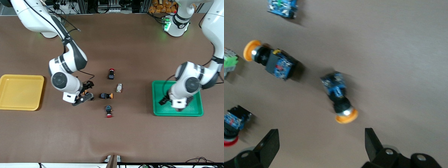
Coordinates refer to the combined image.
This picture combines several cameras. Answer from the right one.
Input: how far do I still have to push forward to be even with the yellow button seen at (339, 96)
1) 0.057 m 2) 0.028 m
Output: 1) 0.057 m
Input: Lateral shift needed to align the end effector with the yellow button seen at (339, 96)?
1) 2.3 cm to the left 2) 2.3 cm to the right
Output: 2) 2.3 cm to the right
